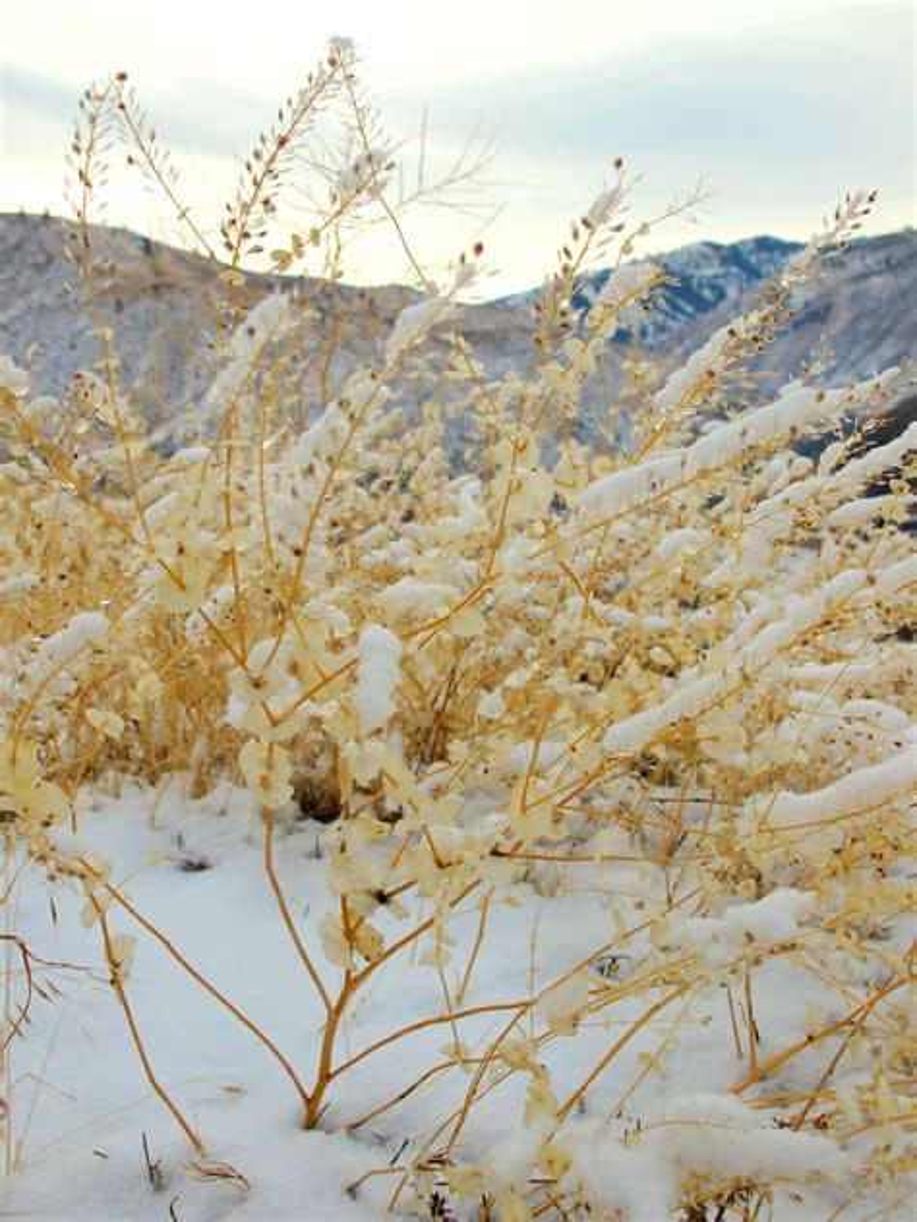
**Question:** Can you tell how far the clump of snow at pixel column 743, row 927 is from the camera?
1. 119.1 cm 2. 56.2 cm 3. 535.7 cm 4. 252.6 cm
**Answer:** 2

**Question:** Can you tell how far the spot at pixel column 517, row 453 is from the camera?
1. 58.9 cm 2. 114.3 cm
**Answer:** 1

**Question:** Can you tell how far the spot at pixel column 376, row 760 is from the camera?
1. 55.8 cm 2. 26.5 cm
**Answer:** 1

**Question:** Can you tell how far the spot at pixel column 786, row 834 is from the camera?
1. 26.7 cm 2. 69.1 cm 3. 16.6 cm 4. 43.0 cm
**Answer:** 2

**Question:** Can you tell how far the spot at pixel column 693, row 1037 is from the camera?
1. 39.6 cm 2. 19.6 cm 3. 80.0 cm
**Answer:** 3

